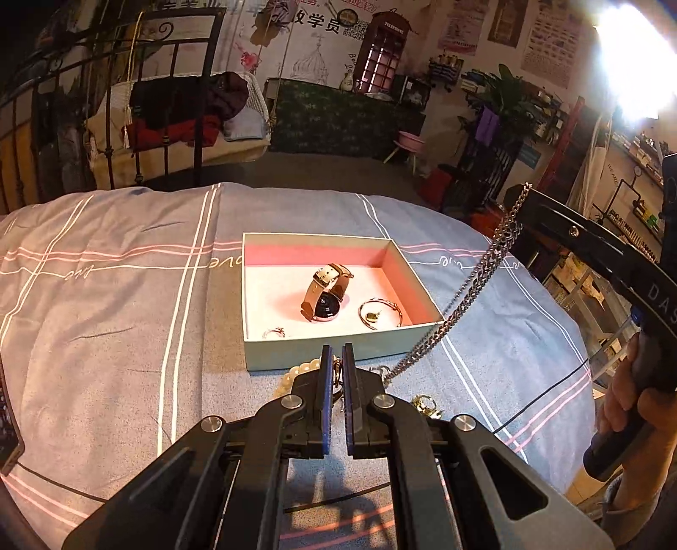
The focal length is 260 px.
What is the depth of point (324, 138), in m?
2.329
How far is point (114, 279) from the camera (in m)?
0.245
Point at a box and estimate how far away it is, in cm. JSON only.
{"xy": [280, 264], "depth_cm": 33.0}
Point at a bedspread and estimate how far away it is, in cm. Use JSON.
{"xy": [121, 308], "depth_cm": 22.1}
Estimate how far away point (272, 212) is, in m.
0.424
